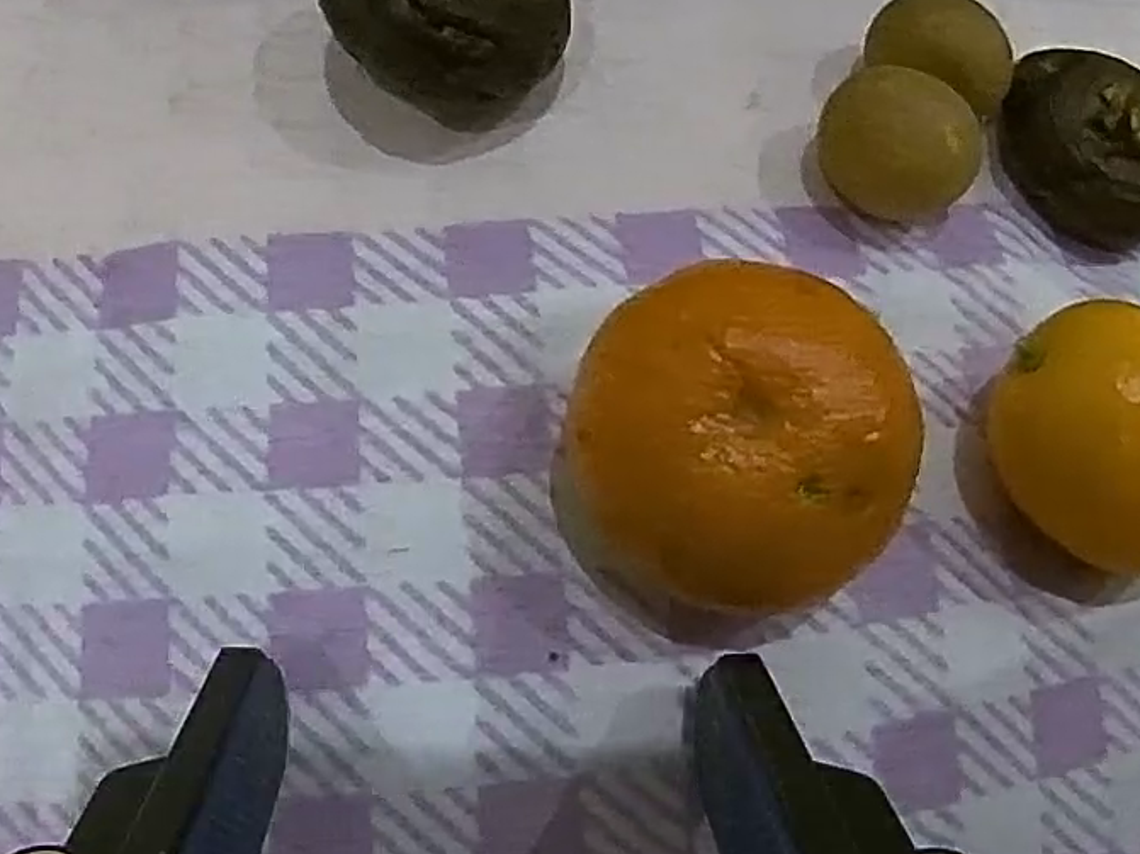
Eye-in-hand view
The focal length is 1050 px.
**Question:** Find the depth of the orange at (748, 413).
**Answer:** 108 mm

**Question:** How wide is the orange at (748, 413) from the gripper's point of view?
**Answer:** 40 mm

